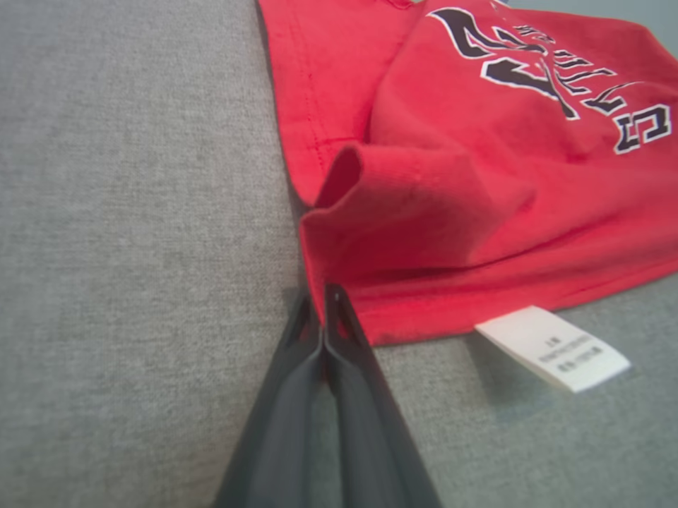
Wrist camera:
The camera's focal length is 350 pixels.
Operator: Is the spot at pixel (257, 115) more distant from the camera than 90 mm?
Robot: Yes
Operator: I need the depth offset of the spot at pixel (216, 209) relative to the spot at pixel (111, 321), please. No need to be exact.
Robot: 25 mm
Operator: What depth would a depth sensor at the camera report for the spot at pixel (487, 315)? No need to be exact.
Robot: 118 mm
